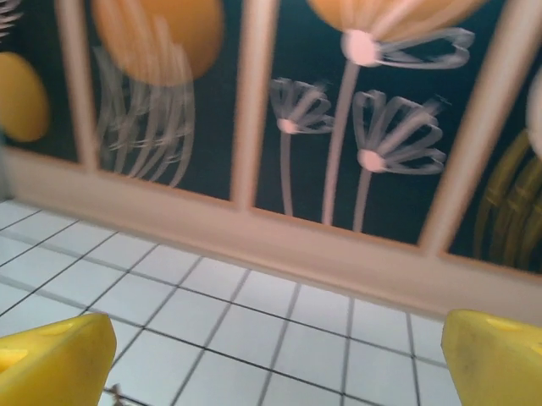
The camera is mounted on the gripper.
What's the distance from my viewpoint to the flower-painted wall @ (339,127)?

roughly 53.9 cm

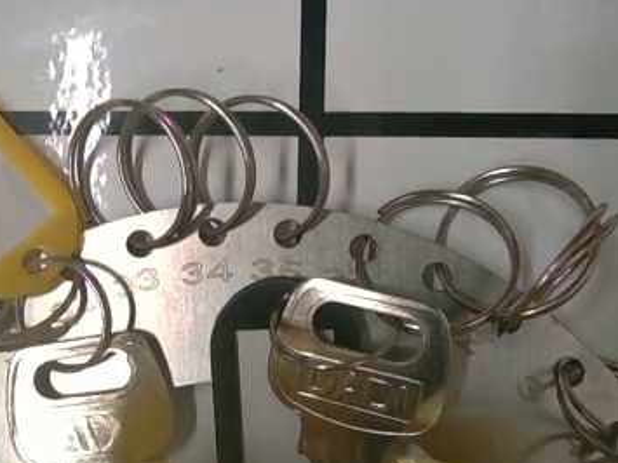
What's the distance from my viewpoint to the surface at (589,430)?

roughly 10.3 cm

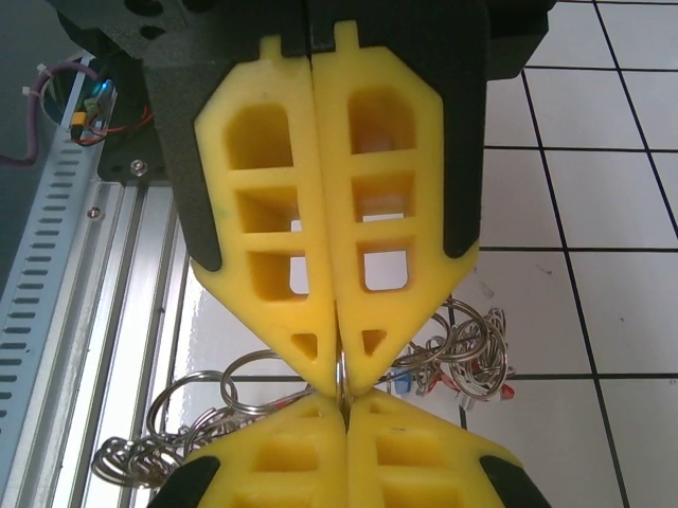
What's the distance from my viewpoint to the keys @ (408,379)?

roughly 28.8 cm

